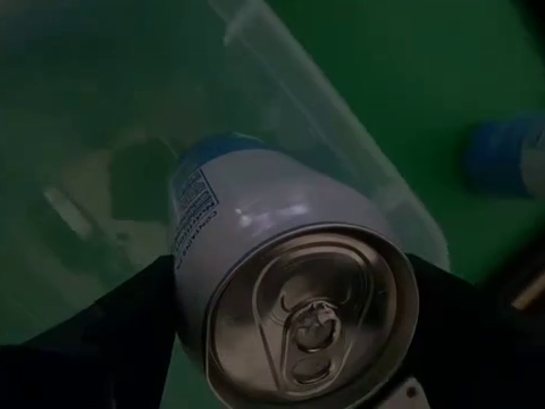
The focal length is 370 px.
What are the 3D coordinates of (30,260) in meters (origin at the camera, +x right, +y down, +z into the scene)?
(-0.163, 0.038, 0.237)

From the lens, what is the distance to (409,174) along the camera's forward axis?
312mm

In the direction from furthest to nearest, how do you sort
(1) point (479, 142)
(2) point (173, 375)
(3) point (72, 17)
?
(1) point (479, 142) > (2) point (173, 375) > (3) point (72, 17)

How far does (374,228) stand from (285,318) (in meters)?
0.03

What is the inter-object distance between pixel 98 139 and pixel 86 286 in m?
0.10

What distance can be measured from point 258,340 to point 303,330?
0.01 metres

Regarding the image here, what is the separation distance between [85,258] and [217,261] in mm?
209

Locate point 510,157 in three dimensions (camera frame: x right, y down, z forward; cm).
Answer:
(17.3, -3.4, 28.3)

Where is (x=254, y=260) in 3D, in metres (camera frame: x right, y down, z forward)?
(-0.004, 0.011, 0.074)

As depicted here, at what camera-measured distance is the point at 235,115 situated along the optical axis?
0.27 metres

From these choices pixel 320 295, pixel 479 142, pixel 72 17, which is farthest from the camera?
pixel 479 142

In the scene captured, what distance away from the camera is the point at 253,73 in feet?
0.88

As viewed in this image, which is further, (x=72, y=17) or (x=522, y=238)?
(x=522, y=238)

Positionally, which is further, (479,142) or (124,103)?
(479,142)

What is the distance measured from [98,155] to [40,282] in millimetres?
95

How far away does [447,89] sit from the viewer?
314 mm

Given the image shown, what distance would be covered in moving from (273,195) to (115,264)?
0.21 meters

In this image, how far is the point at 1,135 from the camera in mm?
225

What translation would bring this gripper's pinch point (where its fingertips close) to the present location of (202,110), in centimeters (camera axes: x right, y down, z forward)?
(-5.2, -8.5, 15.0)

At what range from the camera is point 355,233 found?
0.260 ft

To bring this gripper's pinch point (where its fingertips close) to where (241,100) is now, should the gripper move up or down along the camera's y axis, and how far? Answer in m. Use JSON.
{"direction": "up", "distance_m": 0.094}

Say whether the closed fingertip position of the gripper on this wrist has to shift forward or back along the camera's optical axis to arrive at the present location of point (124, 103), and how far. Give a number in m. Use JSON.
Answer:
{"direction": "forward", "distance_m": 0.134}

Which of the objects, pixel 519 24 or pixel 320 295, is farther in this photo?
pixel 519 24

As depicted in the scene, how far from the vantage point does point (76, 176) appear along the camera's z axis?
0.787 ft

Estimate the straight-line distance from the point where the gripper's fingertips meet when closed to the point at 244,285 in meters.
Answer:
0.04

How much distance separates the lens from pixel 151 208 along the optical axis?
10.07 inches

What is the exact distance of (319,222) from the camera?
0.08m
